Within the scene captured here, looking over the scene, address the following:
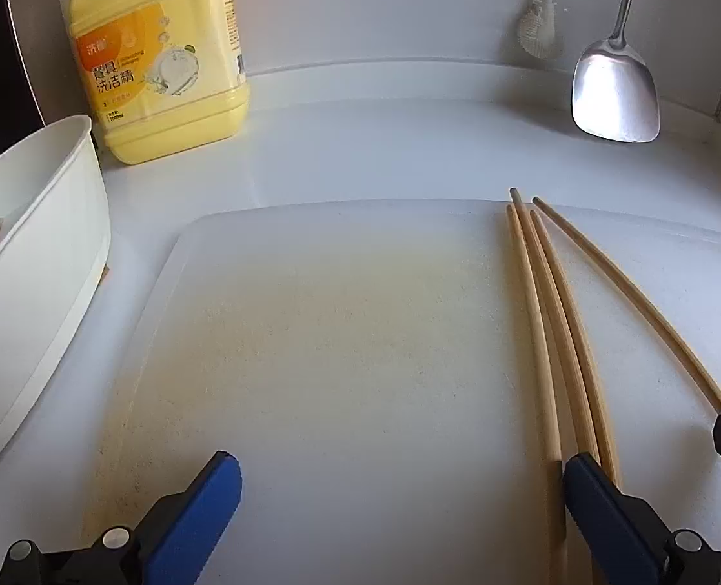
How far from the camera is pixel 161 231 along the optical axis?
228 mm

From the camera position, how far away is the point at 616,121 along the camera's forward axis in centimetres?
27.1

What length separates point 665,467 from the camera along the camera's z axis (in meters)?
0.096

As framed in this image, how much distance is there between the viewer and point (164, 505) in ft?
0.247

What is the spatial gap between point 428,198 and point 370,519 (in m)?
0.174

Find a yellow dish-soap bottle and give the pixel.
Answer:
(157, 43)

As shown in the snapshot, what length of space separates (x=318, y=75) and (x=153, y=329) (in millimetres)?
287

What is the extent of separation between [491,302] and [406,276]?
37mm

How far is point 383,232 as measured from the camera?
0.610 feet

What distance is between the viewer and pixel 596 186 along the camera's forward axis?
0.763 feet

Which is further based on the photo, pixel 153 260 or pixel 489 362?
pixel 153 260

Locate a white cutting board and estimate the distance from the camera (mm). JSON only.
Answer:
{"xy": [337, 365], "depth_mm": 137}

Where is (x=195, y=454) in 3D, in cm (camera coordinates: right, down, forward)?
(-5.7, 5.2, 11.8)

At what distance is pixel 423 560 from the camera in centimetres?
9.0

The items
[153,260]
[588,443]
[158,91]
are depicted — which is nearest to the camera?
[588,443]

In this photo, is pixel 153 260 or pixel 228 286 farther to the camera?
pixel 153 260

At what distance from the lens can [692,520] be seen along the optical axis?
3.18 inches

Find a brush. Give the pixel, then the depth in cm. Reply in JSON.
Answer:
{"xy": [541, 29], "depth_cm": 28.1}

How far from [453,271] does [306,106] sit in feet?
0.868

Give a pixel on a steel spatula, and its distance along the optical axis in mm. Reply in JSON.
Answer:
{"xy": [615, 87], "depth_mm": 254}

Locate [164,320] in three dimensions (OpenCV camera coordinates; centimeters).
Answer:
(-8.7, 1.0, 16.1)
